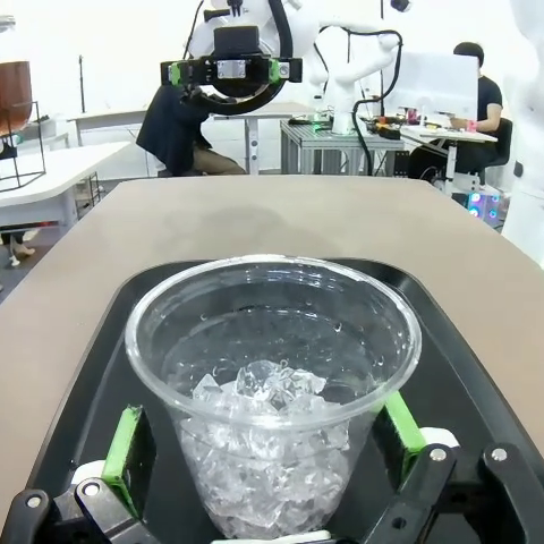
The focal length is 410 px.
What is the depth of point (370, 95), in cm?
245.5
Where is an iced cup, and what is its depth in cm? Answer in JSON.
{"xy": [273, 356], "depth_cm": 17.6}
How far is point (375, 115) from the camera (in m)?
2.525
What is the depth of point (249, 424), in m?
0.094
